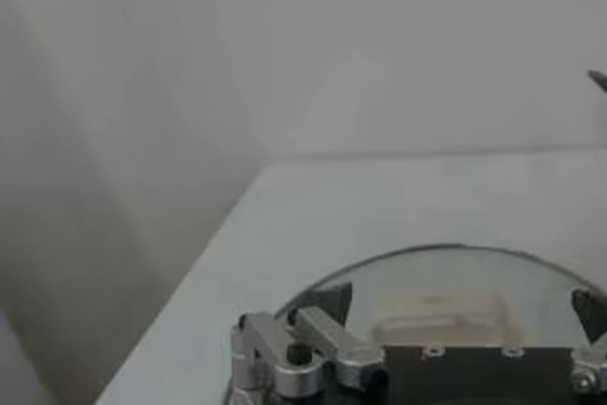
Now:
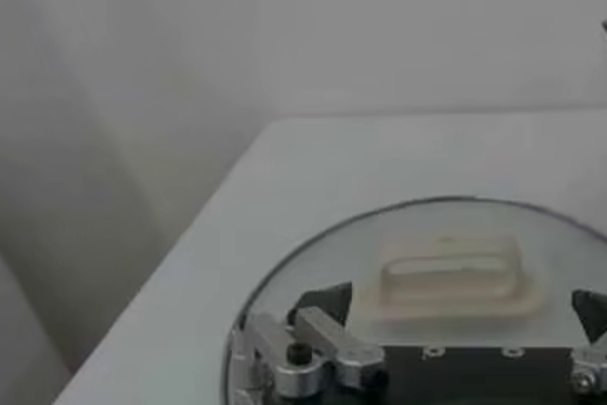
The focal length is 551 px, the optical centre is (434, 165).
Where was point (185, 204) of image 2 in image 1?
[183, 248]
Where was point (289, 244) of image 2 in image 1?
[284, 297]
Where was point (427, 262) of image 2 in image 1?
[416, 324]
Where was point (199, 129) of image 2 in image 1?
[195, 175]
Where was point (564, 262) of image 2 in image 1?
[553, 313]
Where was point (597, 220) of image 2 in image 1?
[586, 268]
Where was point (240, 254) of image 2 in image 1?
[236, 308]
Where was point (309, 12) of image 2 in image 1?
[302, 62]
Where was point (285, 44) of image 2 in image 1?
[280, 92]
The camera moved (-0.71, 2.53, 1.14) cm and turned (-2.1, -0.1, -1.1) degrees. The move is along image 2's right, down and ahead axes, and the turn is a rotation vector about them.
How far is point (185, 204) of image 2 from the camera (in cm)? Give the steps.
In image 1: (183, 248)
Lens distortion: small
With the camera's turn undone = (183, 248) rotated by (2.1, 0.1, 1.1) degrees = (184, 223)
Disparity in y = 223 - 204 = 19 px
Pixels from centre = 223 - 165 = 58 px
Depth = (focal length * move down - pixels from centre * move ahead) / disparity = (551 * 2.53 - 58 * 1.14) / 19 = (1394.03 - 66.12) / 19 = 1327.91 / 19 = 69.9 cm
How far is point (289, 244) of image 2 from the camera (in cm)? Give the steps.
In image 1: (284, 297)
Lens distortion: small
With the camera's turn undone = (284, 297) rotated by (2.1, 0.1, 1.1) degrees = (284, 273)
Disparity in y = 273 - 244 = 29 px
Pixels from centre = 273 - 165 = 108 px
Depth = (focal length * move down - pixels from centre * move ahead) / disparity = (551 * 2.53 - 108 * 1.14) / 29 = (1394.03 - 123.12) / 29 = 1270.91 / 29 = 43.8 cm
